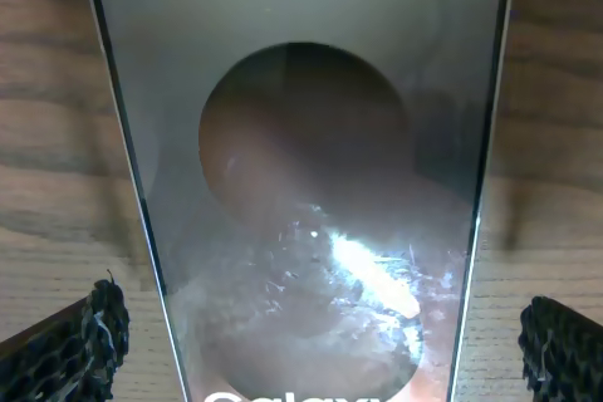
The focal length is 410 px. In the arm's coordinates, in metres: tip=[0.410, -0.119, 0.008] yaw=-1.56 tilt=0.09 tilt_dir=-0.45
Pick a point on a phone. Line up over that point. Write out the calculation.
Phone: pixel (304, 176)
Where the gripper would land: (326, 296)
Gap right in the picture: about -0.005 m
Gap up in the picture: about 0.032 m
Picture right, in the arm's axes = (cos(yaw), sin(yaw)) = (cos(-1.56), sin(-1.56)) = (0.011, -1.000)
Picture up, in the arm's axes = (-sin(yaw), cos(yaw)) = (1.000, 0.011)
Move = gap right * picture right + gap up * picture up = -0.005 * (0.011, -1.000) + 0.032 * (1.000, 0.011) = (0.032, 0.005) m
New position = tip + move = (0.410, -0.119) + (0.032, 0.005) = (0.442, -0.114) m
Distance to move = sqrt(0.032^2 + 0.005^2) = 0.032 m
Lined up before moving (within 0.02 m)? 0.032 >= 0.02, so no
